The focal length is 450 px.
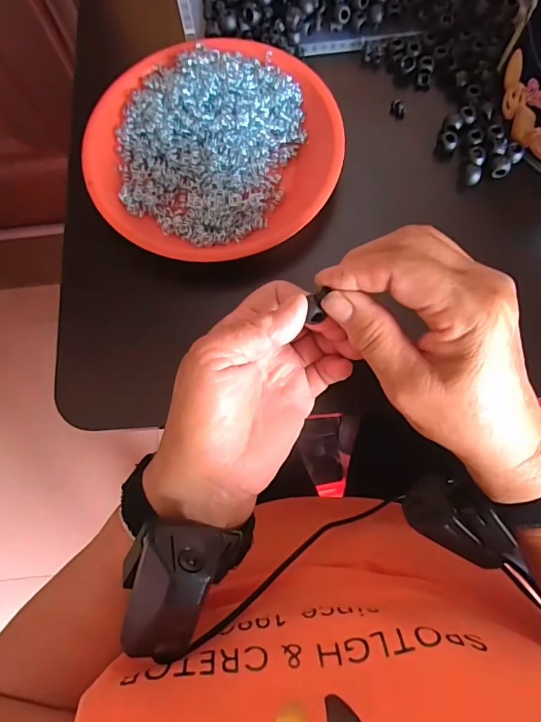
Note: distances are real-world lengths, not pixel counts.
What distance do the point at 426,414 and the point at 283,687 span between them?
137 millimetres

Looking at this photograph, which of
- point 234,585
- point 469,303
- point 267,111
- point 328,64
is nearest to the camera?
point 469,303

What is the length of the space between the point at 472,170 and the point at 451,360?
0.22 m

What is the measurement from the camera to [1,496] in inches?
48.74

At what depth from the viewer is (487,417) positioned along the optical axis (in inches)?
8.07

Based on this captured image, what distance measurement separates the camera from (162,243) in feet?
1.07

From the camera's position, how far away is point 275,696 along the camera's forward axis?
0.638 ft

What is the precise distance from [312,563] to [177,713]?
13.2cm

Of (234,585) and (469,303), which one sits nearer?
(469,303)

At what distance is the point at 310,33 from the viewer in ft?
1.25

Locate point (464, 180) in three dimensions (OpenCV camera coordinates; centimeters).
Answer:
(15.3, -14.2, 35.3)

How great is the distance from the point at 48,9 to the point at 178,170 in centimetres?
33.4

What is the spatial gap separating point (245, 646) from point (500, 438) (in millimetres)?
157

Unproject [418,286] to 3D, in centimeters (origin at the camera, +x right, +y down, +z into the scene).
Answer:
(6.4, -3.3, 19.5)

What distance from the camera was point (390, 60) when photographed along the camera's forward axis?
0.38m

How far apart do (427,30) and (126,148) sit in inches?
10.72

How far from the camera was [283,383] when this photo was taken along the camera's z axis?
0.862 feet

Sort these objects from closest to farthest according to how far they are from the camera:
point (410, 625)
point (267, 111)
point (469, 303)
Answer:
point (469, 303), point (410, 625), point (267, 111)

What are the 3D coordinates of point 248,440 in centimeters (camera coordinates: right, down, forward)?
(-1.1, 4.1, 23.1)

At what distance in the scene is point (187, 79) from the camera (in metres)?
0.35

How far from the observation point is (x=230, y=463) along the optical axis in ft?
0.73

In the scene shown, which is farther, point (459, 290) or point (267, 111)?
point (267, 111)

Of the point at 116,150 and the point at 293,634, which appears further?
the point at 116,150
